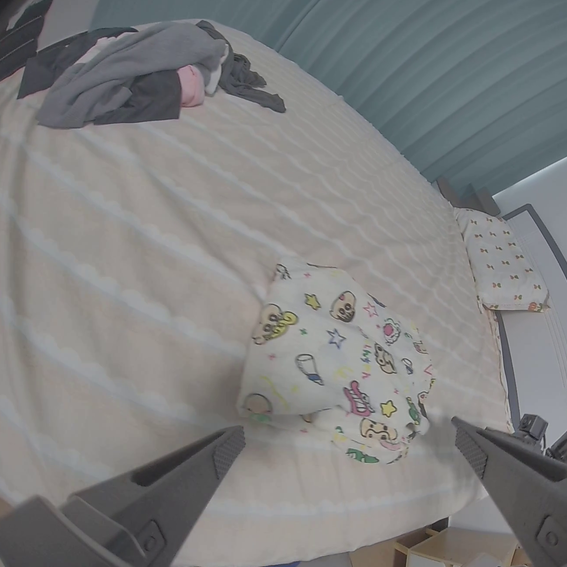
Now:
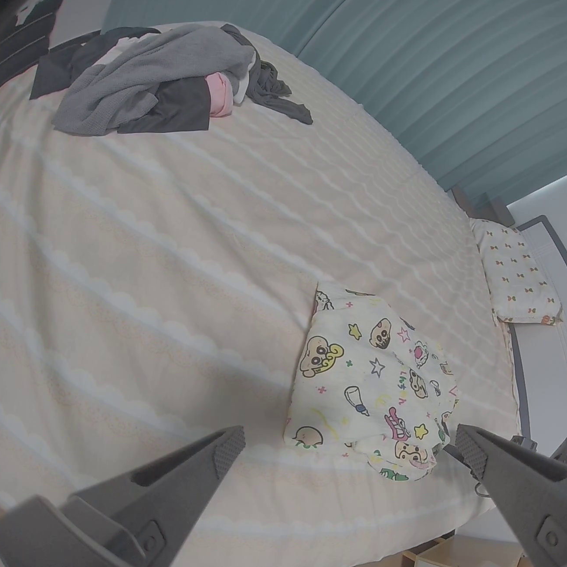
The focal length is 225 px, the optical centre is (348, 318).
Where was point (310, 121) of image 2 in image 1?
[282, 110]
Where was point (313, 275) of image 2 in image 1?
[274, 250]
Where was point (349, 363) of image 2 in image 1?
[303, 331]
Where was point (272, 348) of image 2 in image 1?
[227, 318]
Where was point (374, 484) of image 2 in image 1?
[341, 465]
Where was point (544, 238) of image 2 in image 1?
[530, 226]
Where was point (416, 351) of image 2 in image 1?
[386, 328]
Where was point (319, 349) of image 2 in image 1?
[271, 316]
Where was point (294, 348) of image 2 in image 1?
[251, 319]
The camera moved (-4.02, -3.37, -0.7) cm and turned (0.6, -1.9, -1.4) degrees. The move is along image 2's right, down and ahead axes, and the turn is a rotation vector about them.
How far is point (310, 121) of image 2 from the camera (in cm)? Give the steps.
Same point in image 1: (282, 110)
Lens distortion: too large to triangulate
Depth ≈ 44.2 cm
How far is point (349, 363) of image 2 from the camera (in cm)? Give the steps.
Same point in image 1: (303, 331)
Lens distortion: small
Corrected for the turn = (303, 331) rotated by (-0.6, 1.9, 1.4) degrees = (310, 332)
Shift in x = 310 − 349 = -39 px
Pixels from centre = 310 − 348 = -38 px
Depth = (focal length × move right − pixels from centre × move ahead) / shift = (225 × (-4.02) − (-38) × (-0.7)) / (-39) = (-904.5 − 26.6) / (-39) = -931.1 / (-39) = 23.9 cm
